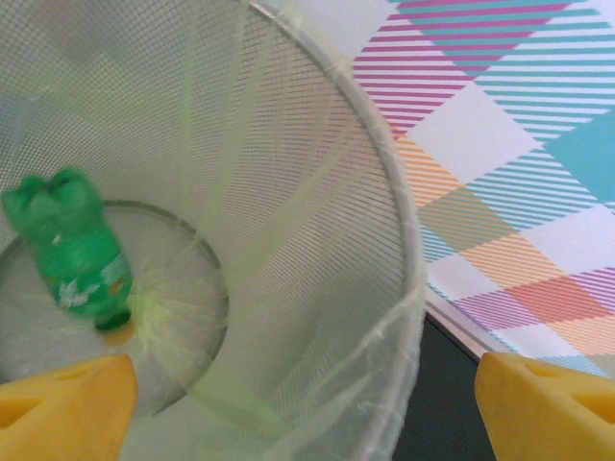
Of point (536, 145) and point (572, 328), the lower depth value goes to point (536, 145).
Measured in 3D, the distance from point (353, 48) to point (611, 133) is 22 centimeters.
Point (353, 48) is farther from the camera than point (296, 393) by 13 centimeters.
The camera is separated from point (167, 349) by 38 centimeters.
